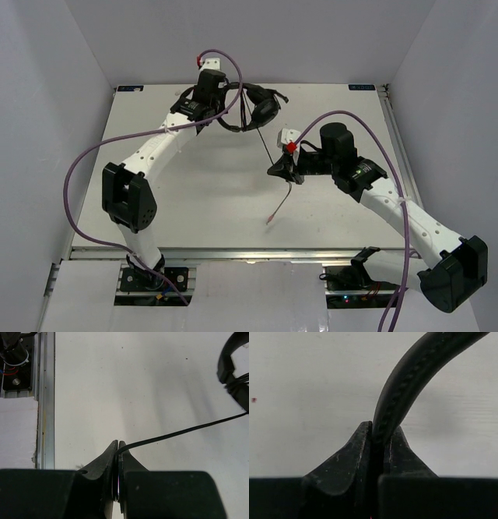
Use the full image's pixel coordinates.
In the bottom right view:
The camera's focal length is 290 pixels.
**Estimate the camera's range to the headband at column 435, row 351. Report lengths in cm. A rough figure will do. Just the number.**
11

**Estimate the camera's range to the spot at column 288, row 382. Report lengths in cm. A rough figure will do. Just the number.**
36

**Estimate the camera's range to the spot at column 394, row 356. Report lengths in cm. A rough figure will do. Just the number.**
36

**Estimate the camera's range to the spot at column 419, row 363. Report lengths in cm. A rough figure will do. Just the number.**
11

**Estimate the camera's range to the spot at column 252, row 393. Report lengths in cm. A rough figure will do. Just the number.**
36

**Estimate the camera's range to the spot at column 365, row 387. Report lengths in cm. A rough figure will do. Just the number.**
36

